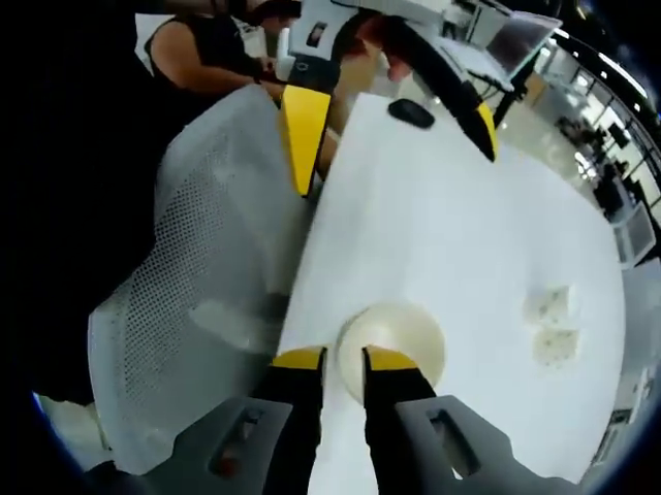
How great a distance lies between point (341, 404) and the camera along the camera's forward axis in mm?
192

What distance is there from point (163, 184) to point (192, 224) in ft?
0.147

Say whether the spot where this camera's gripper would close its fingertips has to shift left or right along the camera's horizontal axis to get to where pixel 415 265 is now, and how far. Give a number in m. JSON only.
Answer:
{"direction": "right", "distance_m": 0.079}

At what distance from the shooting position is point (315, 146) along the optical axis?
0.269ft

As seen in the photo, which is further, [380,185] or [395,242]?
[380,185]

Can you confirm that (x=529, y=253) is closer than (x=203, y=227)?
No

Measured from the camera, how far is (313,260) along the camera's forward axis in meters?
0.251

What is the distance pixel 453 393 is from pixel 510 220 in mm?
296

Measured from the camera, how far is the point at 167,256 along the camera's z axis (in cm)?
13.5

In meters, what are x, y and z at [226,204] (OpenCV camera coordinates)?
(-0.109, -0.044, 0.183)

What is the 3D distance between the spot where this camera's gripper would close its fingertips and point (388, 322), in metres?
0.025

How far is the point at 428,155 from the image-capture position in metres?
0.334

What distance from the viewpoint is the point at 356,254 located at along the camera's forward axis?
0.845ft

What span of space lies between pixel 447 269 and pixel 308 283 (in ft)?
0.571

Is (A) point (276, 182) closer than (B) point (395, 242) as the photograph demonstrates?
Yes

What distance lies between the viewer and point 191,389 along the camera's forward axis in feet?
0.497

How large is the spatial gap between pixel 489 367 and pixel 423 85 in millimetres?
328

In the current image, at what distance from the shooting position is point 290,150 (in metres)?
0.081

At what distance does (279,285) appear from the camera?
10.27 inches

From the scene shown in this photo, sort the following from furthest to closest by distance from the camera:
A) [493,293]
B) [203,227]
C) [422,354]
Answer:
[493,293] → [203,227] → [422,354]

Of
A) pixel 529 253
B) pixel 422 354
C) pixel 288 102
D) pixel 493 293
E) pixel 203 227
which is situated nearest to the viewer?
pixel 288 102

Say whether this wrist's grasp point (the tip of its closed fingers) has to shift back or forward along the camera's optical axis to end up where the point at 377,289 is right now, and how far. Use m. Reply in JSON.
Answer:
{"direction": "forward", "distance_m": 0.116}

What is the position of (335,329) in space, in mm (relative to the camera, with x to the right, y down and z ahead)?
(-7, 84, 224)

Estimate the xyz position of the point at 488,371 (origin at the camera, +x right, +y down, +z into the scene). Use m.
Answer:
(0.191, 0.159, 0.207)

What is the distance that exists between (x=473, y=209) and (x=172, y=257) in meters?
0.387

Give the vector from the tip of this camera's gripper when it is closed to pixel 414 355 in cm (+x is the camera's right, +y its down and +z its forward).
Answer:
(3.8, 1.5, 0.3)

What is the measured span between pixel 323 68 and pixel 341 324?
0.732 feet
